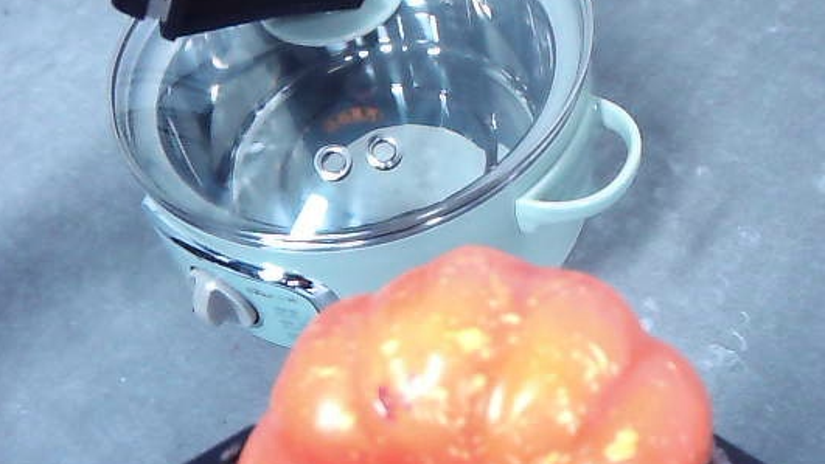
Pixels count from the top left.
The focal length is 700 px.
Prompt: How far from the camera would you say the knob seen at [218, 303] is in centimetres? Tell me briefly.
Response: Approximately 34.2cm.

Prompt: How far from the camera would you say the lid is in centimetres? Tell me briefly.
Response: Approximately 45.3cm.

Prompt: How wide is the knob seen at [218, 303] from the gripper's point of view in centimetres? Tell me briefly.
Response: About 3.3cm.

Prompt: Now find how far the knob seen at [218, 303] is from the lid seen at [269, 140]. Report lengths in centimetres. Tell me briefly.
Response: About 15.4cm, straight-line.

